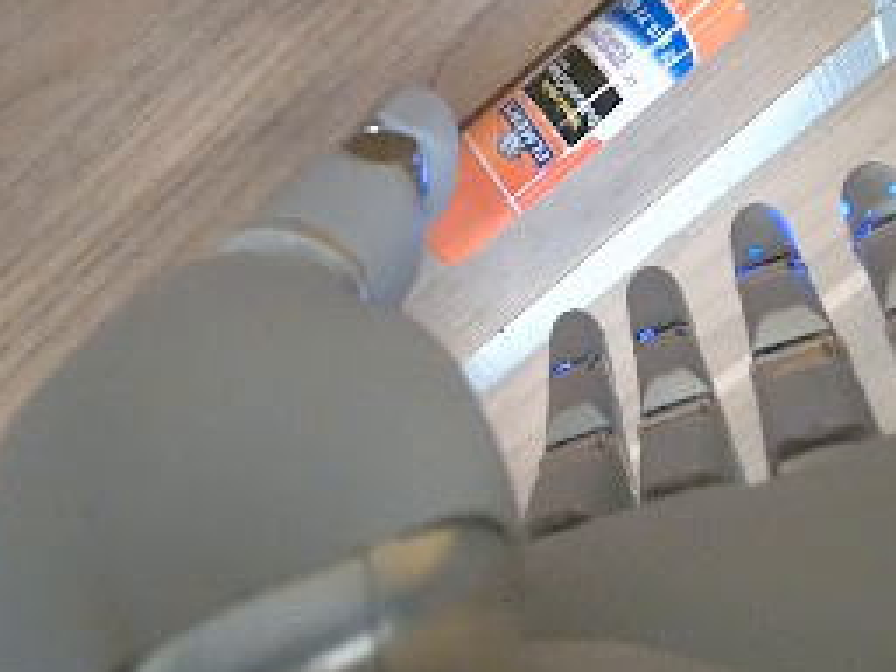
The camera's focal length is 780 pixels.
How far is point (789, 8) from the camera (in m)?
0.243
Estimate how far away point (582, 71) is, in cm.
21.0
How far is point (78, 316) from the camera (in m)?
0.222
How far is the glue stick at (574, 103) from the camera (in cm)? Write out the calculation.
Real size ≈ 2.7 cm
Edge pixels: (539, 61), (604, 139)
Size in the image = √((604 - 539)² + (139 - 61)²) = 102 px
Distance = focal length · real size / size in the image = 780 · 2.7 / 102 = 20.6 cm
